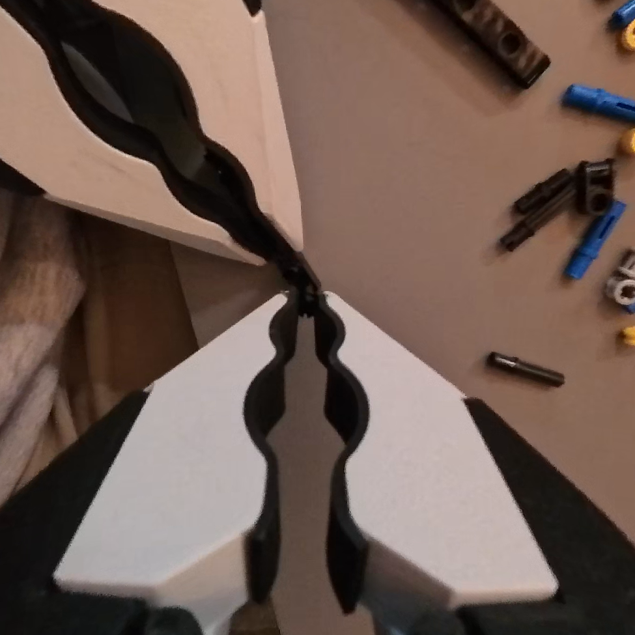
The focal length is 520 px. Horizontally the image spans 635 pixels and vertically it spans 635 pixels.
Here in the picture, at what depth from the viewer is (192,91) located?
11.3 centimetres

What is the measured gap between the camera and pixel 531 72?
0.143 metres

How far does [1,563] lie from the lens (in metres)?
0.064

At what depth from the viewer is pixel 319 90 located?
0.156 metres

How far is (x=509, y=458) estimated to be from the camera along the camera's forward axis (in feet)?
0.268

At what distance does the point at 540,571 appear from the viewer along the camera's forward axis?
6.5 centimetres

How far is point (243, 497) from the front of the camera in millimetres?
74

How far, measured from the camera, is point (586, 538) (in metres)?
0.069

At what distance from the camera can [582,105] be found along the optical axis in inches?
5.75

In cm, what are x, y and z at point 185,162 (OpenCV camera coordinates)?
(-4.2, -4.8, 16.6)
